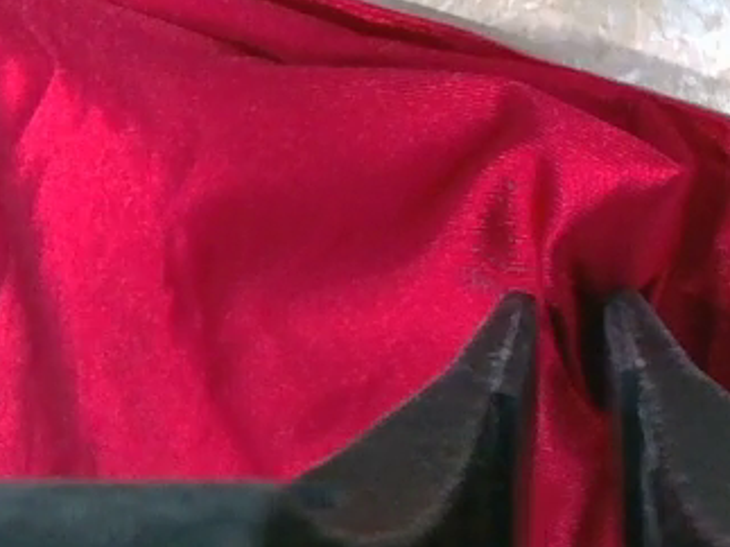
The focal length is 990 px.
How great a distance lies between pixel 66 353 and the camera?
0.241m

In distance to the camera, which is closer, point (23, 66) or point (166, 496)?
point (166, 496)

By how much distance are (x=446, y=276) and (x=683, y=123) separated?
0.050 metres

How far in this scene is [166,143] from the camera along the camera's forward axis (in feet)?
0.698

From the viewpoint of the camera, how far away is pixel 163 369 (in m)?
0.219

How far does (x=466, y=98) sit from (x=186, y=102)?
0.070 metres

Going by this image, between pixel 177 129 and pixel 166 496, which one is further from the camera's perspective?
pixel 177 129

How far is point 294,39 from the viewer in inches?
7.55

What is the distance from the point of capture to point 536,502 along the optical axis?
15.9 cm

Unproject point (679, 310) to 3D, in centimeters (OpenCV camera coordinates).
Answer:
(4.7, 0.6, 14.2)

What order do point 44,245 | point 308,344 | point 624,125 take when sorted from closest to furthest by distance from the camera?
point 624,125 → point 308,344 → point 44,245

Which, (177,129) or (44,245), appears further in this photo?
(44,245)

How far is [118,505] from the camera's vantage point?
1.48 inches

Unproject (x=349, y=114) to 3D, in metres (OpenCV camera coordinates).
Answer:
(-0.002, -0.029, 0.179)

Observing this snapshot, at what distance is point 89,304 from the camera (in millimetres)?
234

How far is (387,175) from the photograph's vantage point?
0.174 meters

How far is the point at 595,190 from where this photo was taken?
0.476 feet

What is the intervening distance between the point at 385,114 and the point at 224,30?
4.8 centimetres

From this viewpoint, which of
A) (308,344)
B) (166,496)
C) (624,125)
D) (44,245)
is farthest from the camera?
(44,245)

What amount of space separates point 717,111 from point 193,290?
115 mm

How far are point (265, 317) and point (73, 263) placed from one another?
0.059 m

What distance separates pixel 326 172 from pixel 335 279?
0.065 feet

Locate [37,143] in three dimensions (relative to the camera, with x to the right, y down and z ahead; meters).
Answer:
(-0.073, -0.030, 0.244)
